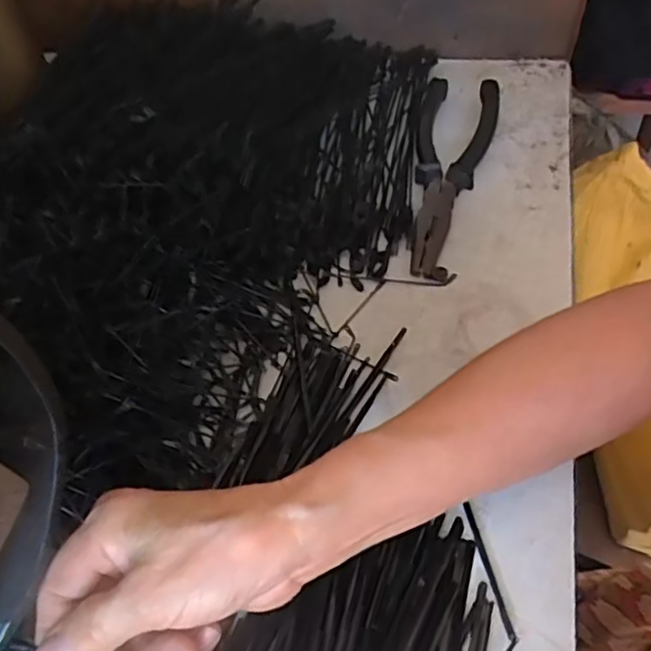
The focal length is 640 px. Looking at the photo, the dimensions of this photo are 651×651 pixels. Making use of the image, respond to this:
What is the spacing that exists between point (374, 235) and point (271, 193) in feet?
0.244

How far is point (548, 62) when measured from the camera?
1.703ft

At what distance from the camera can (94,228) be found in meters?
0.391

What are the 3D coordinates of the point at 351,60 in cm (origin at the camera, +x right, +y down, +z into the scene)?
(2.2, -22.4, 54.2)

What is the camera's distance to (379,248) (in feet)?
1.418

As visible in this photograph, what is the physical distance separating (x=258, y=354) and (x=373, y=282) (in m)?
0.089

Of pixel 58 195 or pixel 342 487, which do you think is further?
pixel 58 195

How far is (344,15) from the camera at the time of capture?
53.2cm

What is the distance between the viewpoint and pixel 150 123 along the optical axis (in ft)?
1.407

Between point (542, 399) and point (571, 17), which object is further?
point (571, 17)

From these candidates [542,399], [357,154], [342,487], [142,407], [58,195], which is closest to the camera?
[342,487]

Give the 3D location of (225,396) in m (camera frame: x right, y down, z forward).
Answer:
(-0.058, 0.042, 0.374)

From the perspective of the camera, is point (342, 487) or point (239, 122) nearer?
point (342, 487)

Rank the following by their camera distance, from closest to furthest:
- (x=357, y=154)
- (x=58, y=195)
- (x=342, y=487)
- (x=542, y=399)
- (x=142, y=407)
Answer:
(x=342, y=487) → (x=542, y=399) → (x=142, y=407) → (x=58, y=195) → (x=357, y=154)

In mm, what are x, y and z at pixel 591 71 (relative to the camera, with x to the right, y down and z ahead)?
(376, -359, 907)

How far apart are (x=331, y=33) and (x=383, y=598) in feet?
1.467

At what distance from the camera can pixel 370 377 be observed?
380 millimetres

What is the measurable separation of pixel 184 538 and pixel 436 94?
0.382 m

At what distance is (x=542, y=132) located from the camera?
47.8cm

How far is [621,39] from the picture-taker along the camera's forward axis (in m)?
0.862

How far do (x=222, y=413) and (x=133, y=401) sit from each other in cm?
5.2

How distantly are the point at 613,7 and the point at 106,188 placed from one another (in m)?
0.733

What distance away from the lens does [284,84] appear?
493 millimetres
